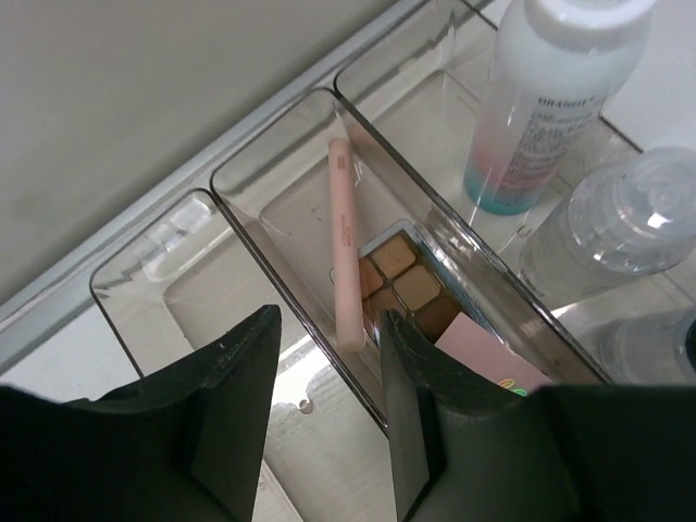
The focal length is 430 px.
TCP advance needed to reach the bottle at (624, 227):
0.3 inches.
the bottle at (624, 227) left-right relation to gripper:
Right.
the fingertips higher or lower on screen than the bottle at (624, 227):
Lower.
